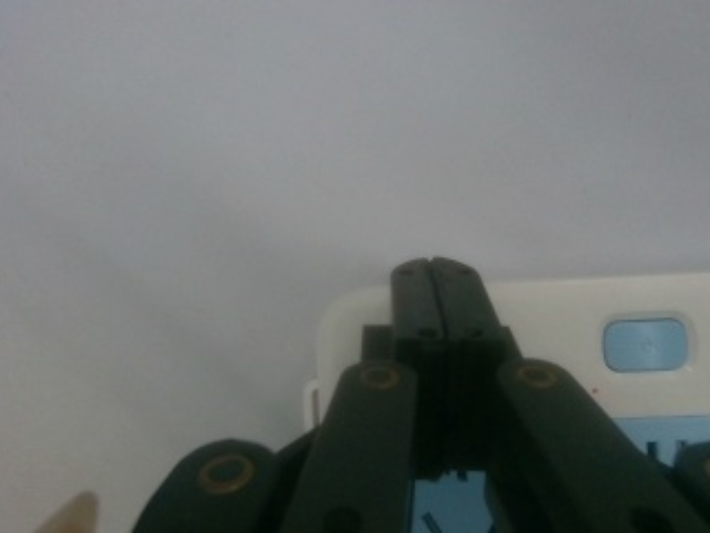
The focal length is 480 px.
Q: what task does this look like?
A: unclear, maybe pressing a power strip's button
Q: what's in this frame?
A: A closed black two-finger gripper is in front of a white and light-blue power strip with a blue button, on a plain whitish surface, with the tip of a tan pointed object at the bottom left.
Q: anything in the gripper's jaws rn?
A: nothing visible, jaws closed
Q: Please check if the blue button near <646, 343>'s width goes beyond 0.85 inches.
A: no
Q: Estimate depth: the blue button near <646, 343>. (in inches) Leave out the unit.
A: 4.3
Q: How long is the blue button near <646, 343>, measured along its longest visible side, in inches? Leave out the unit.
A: 0.7
